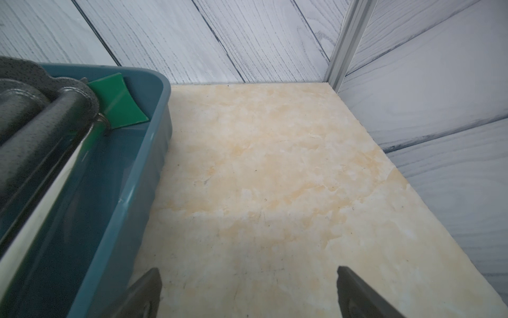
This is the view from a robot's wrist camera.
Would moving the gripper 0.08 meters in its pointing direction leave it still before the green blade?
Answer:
yes
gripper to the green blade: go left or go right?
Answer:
left
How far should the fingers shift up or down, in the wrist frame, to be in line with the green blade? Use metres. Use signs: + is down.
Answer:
-0.052
